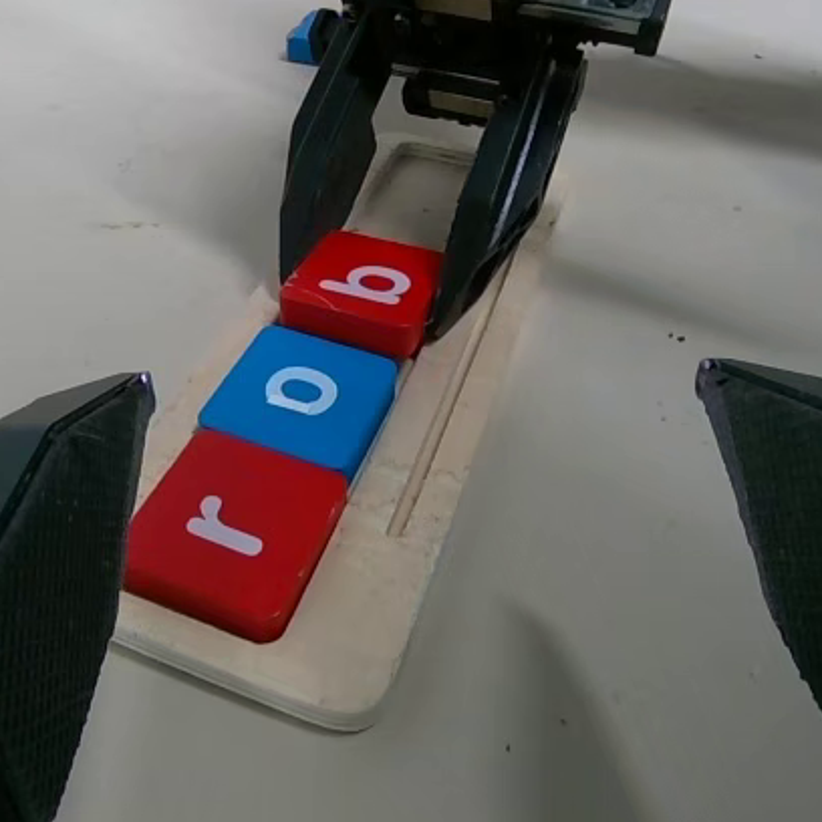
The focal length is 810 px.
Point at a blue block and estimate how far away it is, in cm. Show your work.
Pixel: (311, 399)
Opposite edges: (231, 370), (379, 423)
Size in the image = sqrt((379 - 231)^2 + (423 - 370)^2) = 157 px
Actual size ≈ 2.8 cm
Distance = focal length * actual size / size in the image = 810 * 2.8 / 157 = 14.4 cm
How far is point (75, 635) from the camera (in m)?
0.07
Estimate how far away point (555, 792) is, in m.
0.10
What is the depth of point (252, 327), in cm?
16.3
